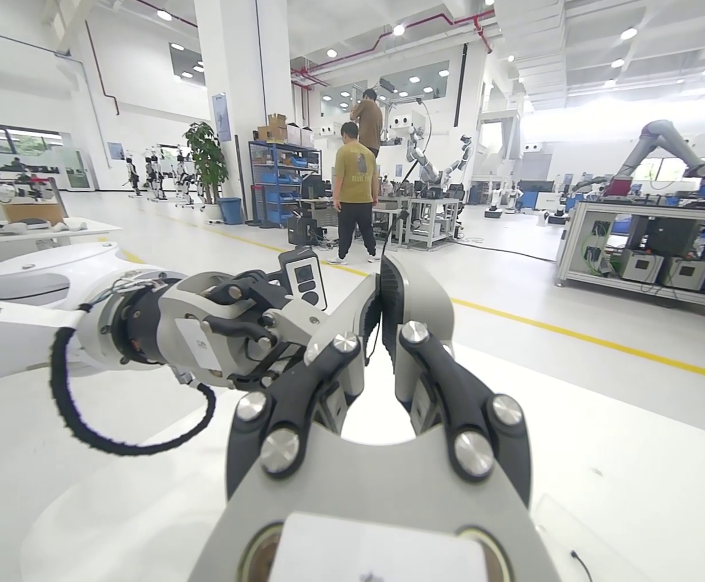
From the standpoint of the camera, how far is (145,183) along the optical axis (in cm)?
654.8

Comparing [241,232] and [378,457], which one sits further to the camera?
[241,232]

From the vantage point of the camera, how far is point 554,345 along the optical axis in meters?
1.645

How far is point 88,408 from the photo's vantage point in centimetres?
131.1

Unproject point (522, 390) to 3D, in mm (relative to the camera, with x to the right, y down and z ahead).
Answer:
(314, 182, 452)

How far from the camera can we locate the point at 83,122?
5769 mm

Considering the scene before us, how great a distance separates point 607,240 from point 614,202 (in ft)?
1.227

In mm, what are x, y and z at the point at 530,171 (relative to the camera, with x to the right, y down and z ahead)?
(4612, -3100, 5881)

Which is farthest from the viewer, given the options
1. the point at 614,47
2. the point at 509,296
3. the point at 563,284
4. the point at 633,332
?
the point at 614,47

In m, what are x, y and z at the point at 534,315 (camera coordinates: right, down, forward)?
(1.537, 0.202, 2.005)

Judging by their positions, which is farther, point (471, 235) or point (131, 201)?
point (131, 201)

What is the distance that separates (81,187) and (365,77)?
274.19 inches

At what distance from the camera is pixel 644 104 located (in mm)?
4366

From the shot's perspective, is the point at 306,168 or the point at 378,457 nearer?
the point at 378,457

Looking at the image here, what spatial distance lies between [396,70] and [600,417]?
314.80 inches

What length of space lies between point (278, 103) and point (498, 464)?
5.432 metres

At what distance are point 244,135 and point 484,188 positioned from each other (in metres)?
5.601

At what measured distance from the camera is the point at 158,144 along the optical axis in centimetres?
629.8

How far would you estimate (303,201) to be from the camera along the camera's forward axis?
12.683ft

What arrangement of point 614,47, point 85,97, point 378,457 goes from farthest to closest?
point 85,97
point 614,47
point 378,457

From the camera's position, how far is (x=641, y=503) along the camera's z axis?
288 millimetres

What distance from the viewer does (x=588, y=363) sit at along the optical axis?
1.465 meters

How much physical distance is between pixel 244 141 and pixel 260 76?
3.466 feet
